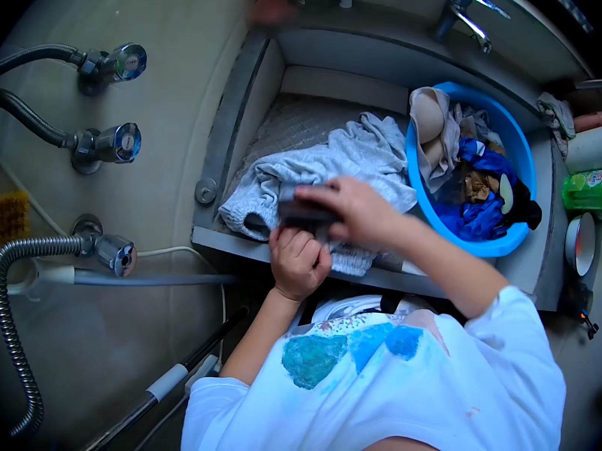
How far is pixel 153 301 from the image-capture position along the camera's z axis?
1.006ft

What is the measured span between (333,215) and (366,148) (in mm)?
199

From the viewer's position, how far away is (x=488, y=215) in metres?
0.379

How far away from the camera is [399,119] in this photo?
512 millimetres

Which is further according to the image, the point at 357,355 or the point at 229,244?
the point at 229,244

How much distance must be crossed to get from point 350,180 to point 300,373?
258mm

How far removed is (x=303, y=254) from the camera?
312 millimetres

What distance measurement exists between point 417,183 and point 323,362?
33.6cm

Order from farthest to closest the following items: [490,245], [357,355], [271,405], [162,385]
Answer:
[490,245], [162,385], [357,355], [271,405]

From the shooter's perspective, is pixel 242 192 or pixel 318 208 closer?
pixel 318 208

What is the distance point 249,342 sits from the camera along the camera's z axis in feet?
1.060

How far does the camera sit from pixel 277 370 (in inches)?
8.38

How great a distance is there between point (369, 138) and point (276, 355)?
16.45 inches

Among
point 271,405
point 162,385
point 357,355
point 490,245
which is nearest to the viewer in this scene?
point 271,405

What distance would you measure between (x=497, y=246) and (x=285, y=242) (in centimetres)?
45.2

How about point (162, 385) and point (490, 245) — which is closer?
point (162, 385)

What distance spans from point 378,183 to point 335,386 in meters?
0.305

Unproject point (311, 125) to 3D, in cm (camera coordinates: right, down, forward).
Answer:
(2.4, -22.6, 48.7)

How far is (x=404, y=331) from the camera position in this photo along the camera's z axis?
0.221 m

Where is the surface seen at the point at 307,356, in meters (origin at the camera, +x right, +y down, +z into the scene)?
(0.007, 0.144, 0.226)

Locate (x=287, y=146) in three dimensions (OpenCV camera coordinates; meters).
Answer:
(-0.028, -0.164, 0.462)

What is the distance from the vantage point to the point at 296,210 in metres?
0.325

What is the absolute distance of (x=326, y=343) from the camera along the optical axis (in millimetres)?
241
